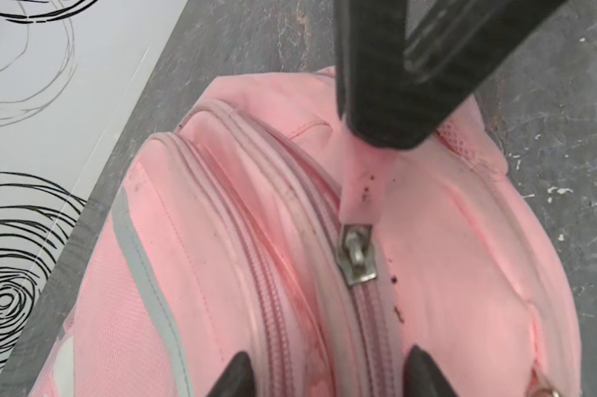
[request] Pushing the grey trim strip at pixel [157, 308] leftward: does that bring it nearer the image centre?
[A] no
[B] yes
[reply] [A]
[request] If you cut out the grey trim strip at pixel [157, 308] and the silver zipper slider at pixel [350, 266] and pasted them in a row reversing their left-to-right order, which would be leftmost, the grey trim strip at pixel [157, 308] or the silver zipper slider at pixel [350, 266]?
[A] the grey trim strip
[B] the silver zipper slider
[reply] [B]
